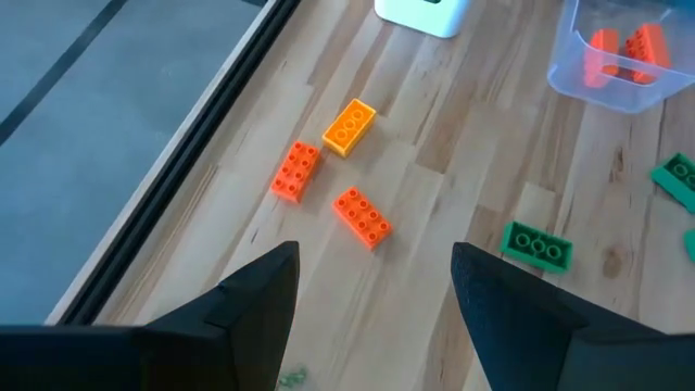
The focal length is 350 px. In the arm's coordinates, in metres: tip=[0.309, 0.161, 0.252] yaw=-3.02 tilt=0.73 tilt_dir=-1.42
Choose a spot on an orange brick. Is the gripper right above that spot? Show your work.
Orange brick: at (355, 211)
Going straight down, the gripper lands at: (367, 315)
Offset right in the image ≈ -0.011 m
Offset up in the image ≈ 0.103 m
Image right, in the arm's axes = (cos(yaw), sin(yaw)) = (cos(-3.02), sin(-3.02)) = (-0.993, -0.121)
Image up, in the arm's axes = (-sin(yaw), cos(yaw)) = (0.121, -0.993)
Move = offset right × image right + offset up × image up = -0.011 × (-0.993, -0.121) + 0.103 × (0.121, -0.993) = (0.023, -0.101) m
New position = tip + move = (0.309, 0.161) + (0.023, -0.101) = (0.332, 0.060) m
Length of the move = √(0.023² + (-0.101)²) = 0.104 m
Lined up (within 0.02 m)? 0.104 ≥ 0.02, so no
